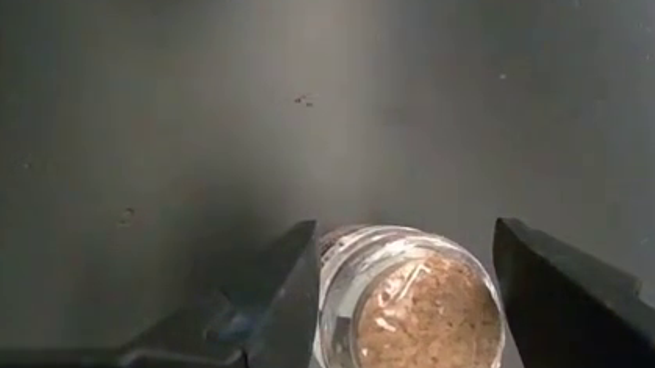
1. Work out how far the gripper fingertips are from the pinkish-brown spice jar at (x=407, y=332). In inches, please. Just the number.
0.7
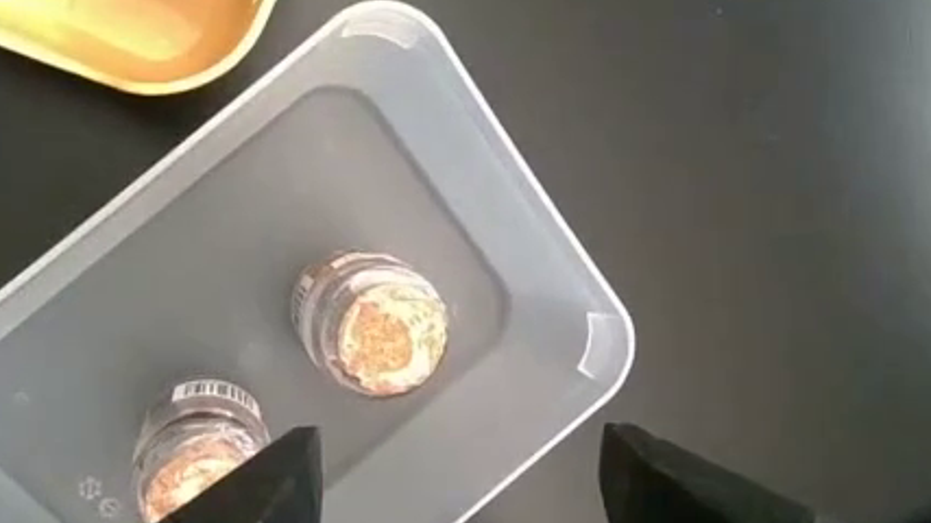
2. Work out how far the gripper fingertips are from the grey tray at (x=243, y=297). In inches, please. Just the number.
6.0
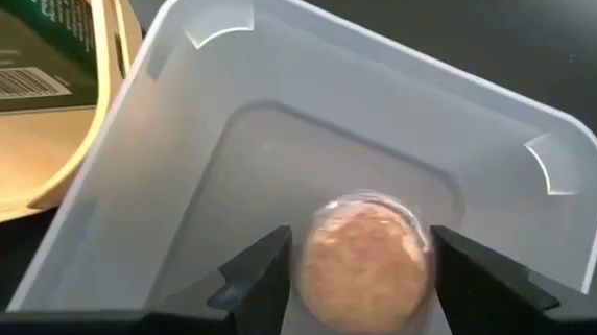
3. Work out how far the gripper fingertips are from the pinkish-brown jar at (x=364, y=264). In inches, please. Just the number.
1.1
